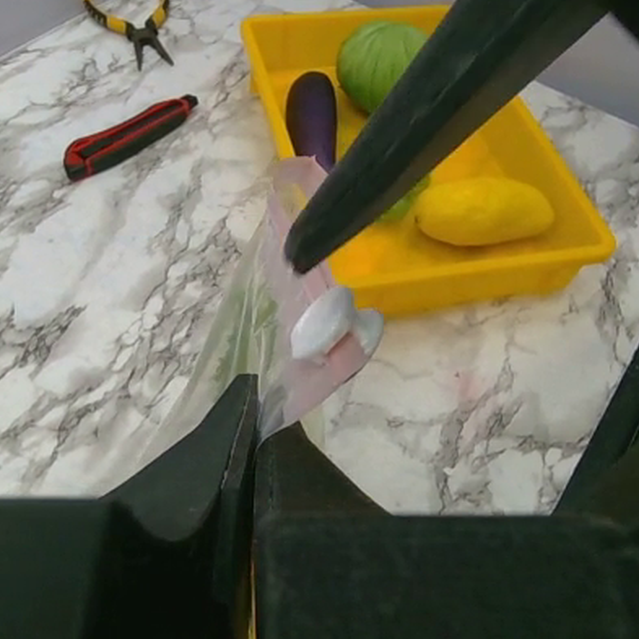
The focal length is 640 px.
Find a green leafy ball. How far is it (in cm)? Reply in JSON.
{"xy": [379, 52], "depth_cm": 61.5}
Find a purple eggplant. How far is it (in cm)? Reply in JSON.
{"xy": [309, 101], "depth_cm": 61.7}
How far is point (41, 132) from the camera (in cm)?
63.6
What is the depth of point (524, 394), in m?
0.492
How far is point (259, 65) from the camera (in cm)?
61.6
